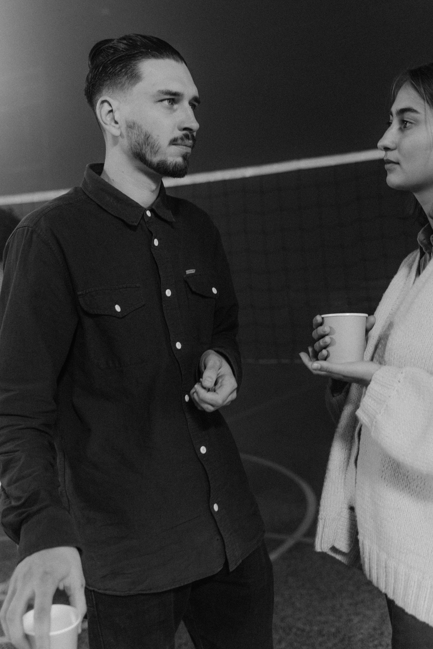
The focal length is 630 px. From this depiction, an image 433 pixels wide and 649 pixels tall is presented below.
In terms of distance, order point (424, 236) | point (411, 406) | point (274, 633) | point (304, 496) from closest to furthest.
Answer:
point (411, 406), point (424, 236), point (274, 633), point (304, 496)

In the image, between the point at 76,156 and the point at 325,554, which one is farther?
the point at 76,156

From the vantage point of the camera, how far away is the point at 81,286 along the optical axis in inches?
52.9

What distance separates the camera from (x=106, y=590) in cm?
131

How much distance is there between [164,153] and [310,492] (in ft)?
9.22

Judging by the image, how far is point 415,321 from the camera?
4.12ft

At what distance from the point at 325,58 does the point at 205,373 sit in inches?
110

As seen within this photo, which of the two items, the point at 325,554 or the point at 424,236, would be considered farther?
the point at 325,554

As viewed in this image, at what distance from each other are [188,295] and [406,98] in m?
0.67

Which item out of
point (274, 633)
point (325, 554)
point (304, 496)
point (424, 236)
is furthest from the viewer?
point (304, 496)

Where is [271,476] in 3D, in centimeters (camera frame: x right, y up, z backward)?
(35, -96, -397)

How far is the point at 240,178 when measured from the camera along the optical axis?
405cm

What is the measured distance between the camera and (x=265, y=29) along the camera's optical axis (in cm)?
353

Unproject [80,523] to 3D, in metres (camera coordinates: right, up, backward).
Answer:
(-0.29, -0.43, -1.35)

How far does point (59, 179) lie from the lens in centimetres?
423

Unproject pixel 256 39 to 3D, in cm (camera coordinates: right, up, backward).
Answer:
(23, 164, -360)

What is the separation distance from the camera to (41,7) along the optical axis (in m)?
3.60

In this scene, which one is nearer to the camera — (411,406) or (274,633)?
(411,406)

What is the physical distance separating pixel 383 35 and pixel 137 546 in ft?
10.1

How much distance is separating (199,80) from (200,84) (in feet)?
0.08

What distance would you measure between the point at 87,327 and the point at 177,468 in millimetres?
369

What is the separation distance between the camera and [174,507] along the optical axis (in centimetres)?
138

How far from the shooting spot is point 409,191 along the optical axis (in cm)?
152
